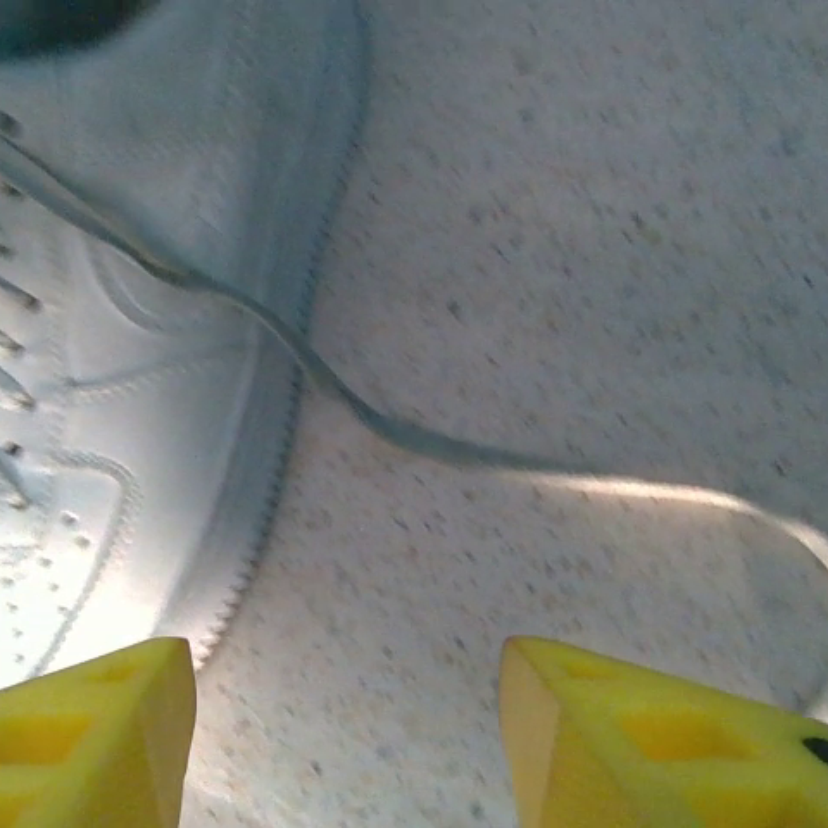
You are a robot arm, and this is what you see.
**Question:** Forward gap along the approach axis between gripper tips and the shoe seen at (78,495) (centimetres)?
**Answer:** 8.2

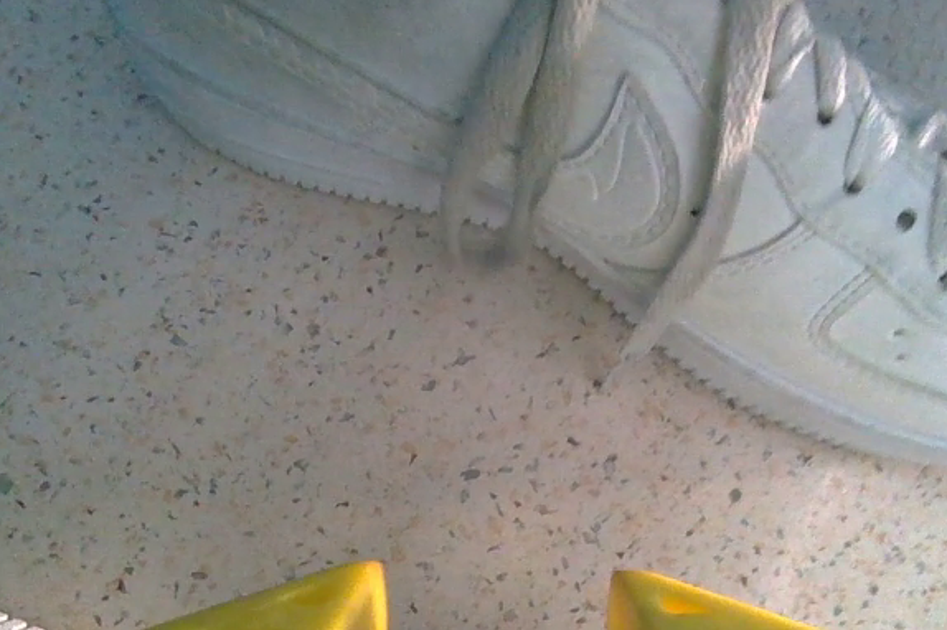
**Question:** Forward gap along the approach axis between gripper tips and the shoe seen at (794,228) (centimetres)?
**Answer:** 5.4

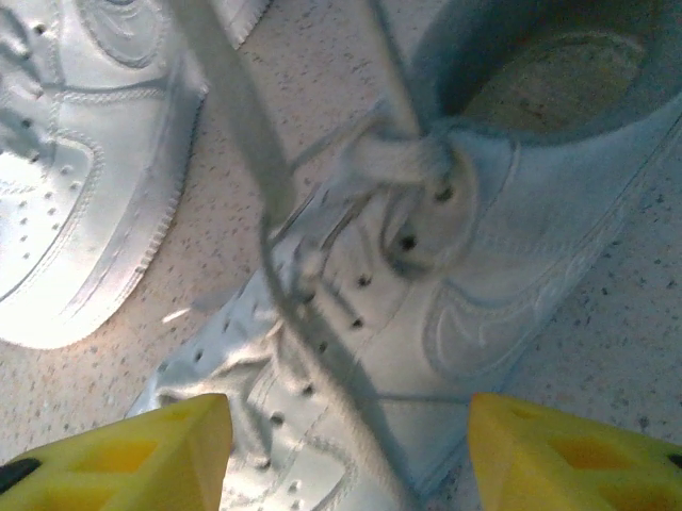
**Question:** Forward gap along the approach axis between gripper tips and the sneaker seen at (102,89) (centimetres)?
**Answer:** 12.8

